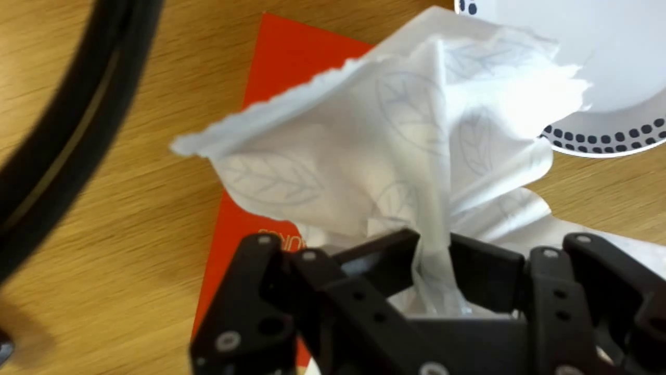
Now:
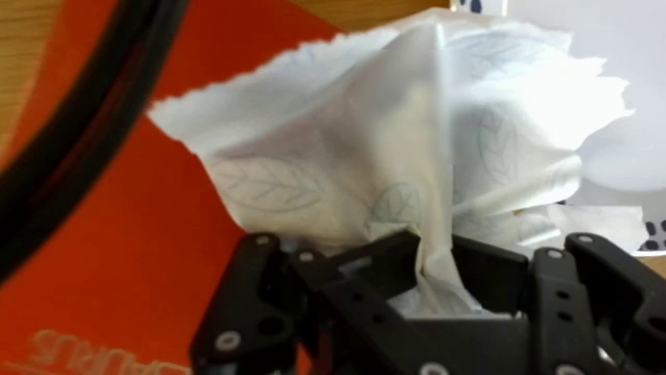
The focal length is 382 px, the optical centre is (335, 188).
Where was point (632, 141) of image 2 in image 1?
[597, 77]
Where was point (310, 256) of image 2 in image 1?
on the gripper
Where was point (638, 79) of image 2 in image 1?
[596, 32]
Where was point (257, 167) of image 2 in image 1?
moved
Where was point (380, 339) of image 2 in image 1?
on the gripper
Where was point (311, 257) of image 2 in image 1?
on the gripper
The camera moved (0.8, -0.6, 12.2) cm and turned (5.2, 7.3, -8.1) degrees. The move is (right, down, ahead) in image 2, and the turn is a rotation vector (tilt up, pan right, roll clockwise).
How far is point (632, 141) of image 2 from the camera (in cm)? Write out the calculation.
Same point in image 1: (597, 77)
Lens distortion: small
Corrected for the turn = (597, 77) rotated by (-5.2, -7.3, 8.1) degrees = (537, 151)
Shift in x = 537 - 632 = -95 px
Pixels from centre = 537 - 335 = 202 px
Depth = (focal length * move right - pixels from centre * move ahead) / shift = (382 * 0.8 - 202 * 12.2) / (-95) = (305.6 - 2464.4) / (-95) = -2158.8 / (-95) = 22.7 cm
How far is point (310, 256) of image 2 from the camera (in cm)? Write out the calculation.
Same point in image 1: it moves with the camera, so can't triangulate
Depth ≈ 11.6 cm
